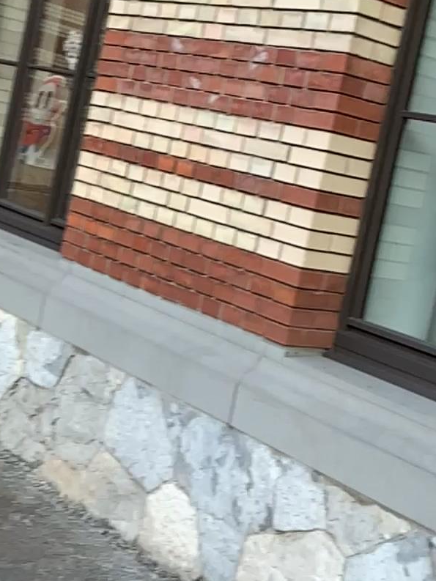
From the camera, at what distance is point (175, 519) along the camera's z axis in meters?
4.32

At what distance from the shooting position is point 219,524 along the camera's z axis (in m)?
4.16

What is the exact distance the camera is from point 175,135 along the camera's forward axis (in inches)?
183

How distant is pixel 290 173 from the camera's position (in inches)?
164

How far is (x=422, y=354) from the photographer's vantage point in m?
4.02

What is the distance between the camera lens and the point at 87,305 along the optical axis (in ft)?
16.1

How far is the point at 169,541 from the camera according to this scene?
4.32 metres

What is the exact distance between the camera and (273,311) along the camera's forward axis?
4.19 m

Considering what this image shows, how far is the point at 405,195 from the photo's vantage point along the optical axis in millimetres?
4498
